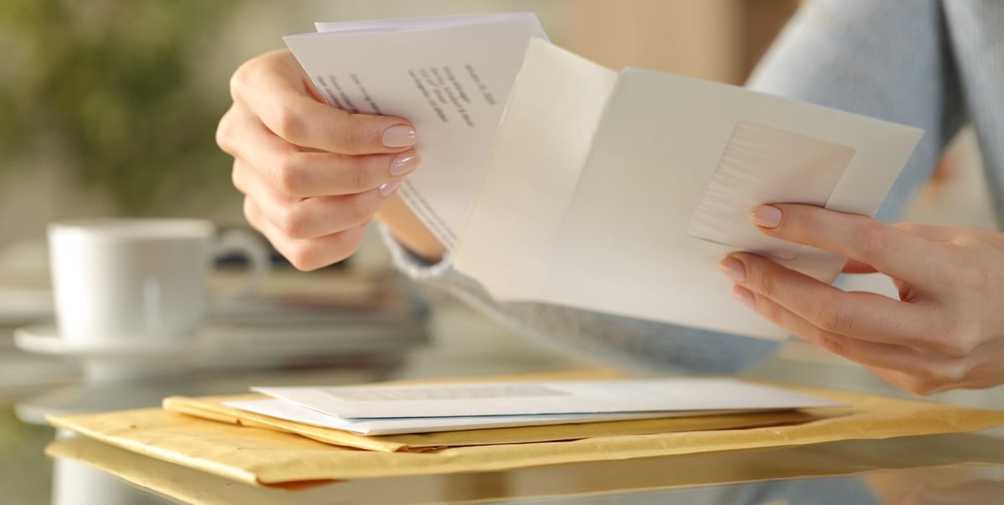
The distance of the white coffee cup seen at (140, 279) from the spot at pixel (633, 418) is about 34.1 cm.
Relative to the camera, the spot at pixel (182, 280) sits at a depth of 80.8 cm.
Depth comparison of the spot at pixel (633, 418) and the spot at pixel (671, 342): the farther is the spot at pixel (671, 342).
For the white coffee cup versus the spot at pixel (651, 182), closer to the camera is the spot at pixel (651, 182).
The real-world distance between the spot at pixel (671, 342) and the spot at pixel (651, 182) is approximately 22.9 cm.
